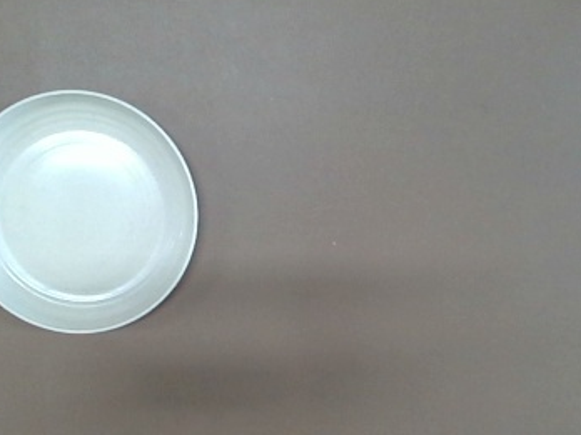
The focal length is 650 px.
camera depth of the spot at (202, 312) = 556 millimeters
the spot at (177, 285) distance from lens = 551 millimeters
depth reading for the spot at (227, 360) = 562 millimeters
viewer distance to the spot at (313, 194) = 559 millimeters
